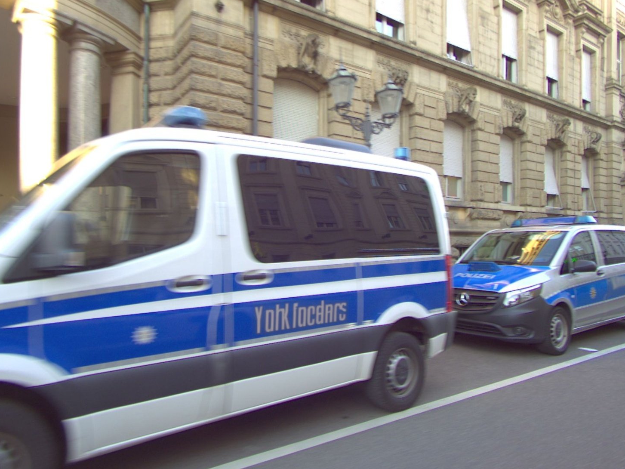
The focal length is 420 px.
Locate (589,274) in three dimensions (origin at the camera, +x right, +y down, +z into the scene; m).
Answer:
(4.27, 0.60, 6.98)

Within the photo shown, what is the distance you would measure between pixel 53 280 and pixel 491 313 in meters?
5.75

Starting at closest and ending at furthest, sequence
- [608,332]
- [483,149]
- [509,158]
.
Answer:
[608,332] < [483,149] < [509,158]

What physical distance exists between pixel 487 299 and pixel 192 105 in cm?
513

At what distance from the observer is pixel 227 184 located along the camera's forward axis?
9.63ft

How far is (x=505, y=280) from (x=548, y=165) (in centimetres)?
1727

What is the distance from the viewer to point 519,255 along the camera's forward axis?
655cm

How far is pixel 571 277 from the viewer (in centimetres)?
678

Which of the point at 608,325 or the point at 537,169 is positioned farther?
the point at 537,169

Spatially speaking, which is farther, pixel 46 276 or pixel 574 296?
pixel 574 296

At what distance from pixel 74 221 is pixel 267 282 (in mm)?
1343

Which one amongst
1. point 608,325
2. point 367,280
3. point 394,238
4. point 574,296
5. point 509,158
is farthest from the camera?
point 509,158

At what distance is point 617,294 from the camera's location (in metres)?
7.68

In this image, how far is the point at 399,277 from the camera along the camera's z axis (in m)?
4.01

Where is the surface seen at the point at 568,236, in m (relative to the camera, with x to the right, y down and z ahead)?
(3.88, 0.03, 6.86)

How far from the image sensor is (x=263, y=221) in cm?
310

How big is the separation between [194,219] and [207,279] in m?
0.39

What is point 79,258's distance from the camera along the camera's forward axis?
236cm

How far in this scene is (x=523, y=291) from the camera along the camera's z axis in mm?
6343

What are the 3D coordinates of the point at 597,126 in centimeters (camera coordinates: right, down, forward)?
(1455, -534, 2315)

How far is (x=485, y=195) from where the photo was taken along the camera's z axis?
16.9 meters

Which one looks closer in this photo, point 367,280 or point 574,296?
point 367,280

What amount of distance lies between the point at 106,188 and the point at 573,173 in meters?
23.5
